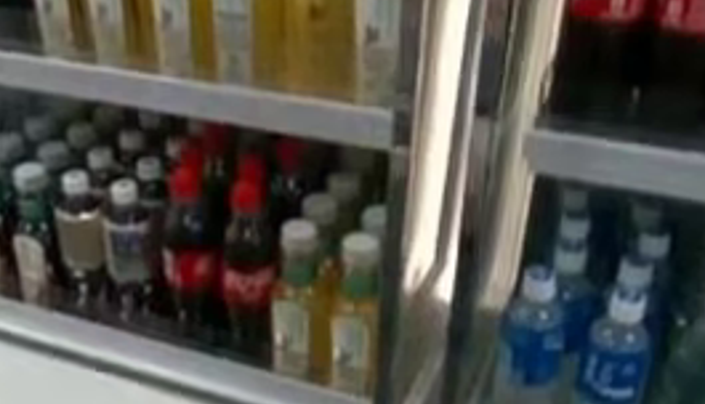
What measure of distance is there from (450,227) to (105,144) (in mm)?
564

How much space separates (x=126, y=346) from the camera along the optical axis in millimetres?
1014

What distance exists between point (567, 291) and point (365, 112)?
267 mm

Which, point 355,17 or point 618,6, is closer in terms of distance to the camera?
point 618,6

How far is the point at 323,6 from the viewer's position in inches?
33.31

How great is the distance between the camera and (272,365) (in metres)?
1.015

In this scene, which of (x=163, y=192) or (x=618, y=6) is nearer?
(x=618, y=6)

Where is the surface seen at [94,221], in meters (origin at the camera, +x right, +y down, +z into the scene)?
(-0.303, 0.023, 1.016)

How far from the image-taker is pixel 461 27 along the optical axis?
2.296 ft

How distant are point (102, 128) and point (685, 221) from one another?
72.4cm

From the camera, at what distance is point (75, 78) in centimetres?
94.0

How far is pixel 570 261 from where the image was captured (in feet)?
2.975

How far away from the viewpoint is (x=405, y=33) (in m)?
0.716

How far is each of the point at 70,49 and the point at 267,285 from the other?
0.332 m

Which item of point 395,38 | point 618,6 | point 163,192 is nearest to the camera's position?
point 618,6

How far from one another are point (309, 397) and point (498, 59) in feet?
1.487

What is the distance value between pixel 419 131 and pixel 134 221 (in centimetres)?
41.6

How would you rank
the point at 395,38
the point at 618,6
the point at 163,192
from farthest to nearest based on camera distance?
the point at 163,192 > the point at 395,38 > the point at 618,6

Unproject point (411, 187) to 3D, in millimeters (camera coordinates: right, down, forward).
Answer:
(47, -11, 760)

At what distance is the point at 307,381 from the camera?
990 millimetres

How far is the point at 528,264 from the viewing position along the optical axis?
38.32 inches

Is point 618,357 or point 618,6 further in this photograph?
point 618,357

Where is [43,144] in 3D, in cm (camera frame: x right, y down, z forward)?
(-40.5, -7.5, 114.2)
